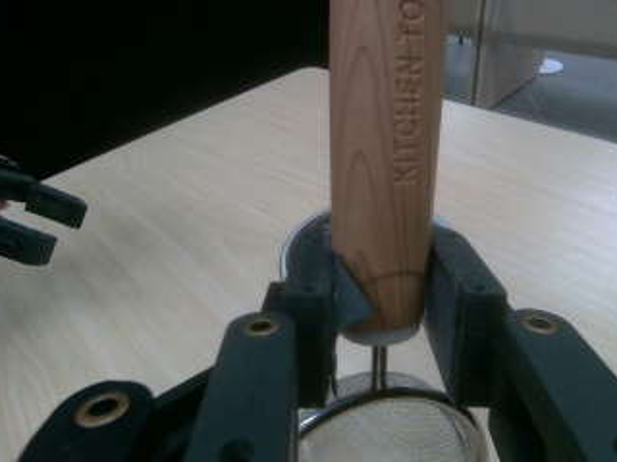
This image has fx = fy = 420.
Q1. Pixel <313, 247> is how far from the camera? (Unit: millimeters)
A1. 95 millimeters

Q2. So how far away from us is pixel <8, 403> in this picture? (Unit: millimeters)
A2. 292 millimeters

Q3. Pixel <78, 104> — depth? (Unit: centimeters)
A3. 98.9 centimeters

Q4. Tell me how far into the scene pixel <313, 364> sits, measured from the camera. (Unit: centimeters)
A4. 7.8 centimeters

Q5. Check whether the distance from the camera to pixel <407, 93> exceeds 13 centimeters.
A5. no

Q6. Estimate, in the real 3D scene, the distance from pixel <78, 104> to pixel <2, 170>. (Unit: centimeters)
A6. 76.3 centimeters

